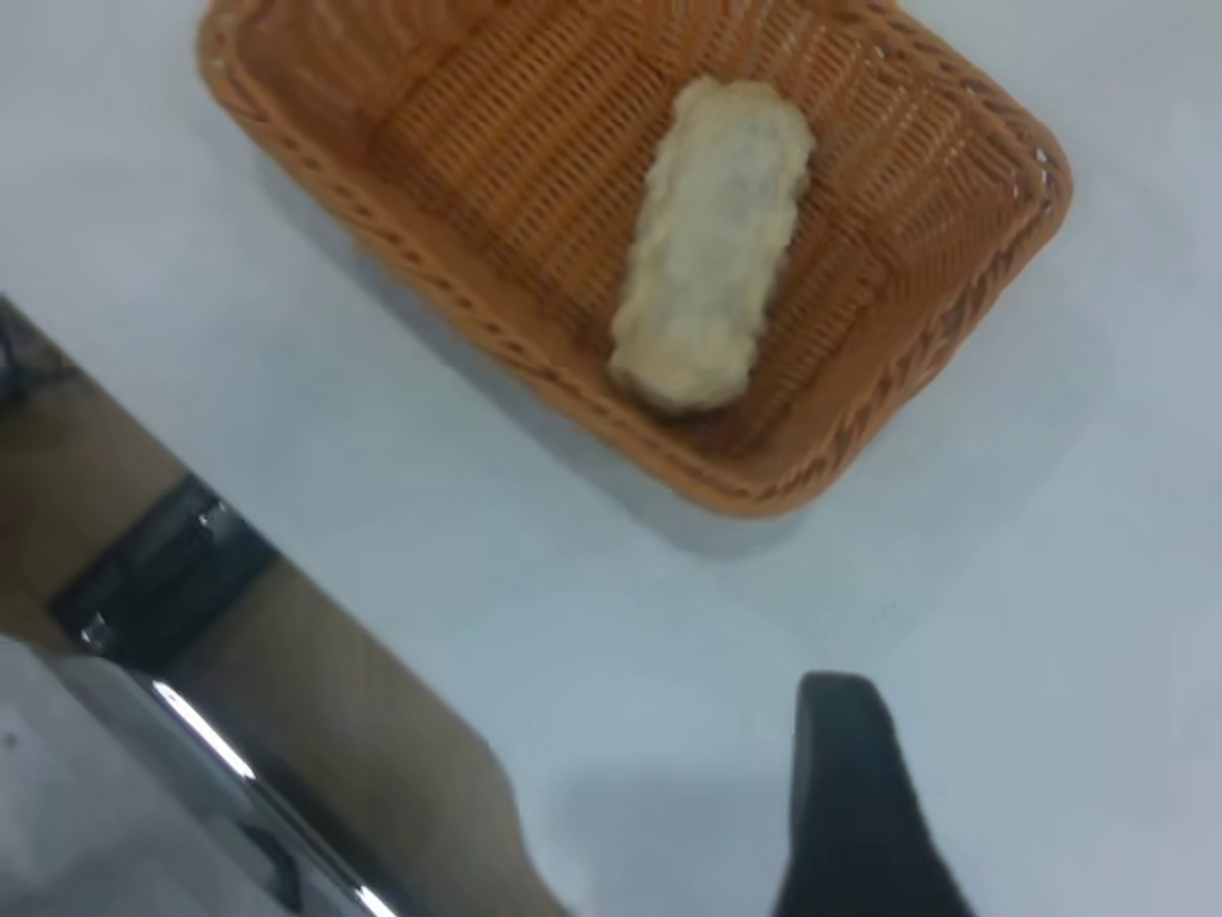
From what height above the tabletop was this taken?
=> 480mm
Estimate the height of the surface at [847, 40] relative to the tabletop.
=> 70mm
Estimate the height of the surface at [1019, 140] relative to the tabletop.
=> 89mm
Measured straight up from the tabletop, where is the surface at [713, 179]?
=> 56mm
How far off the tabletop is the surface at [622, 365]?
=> 46mm
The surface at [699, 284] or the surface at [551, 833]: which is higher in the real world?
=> the surface at [699, 284]
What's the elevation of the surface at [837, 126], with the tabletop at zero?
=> 37mm
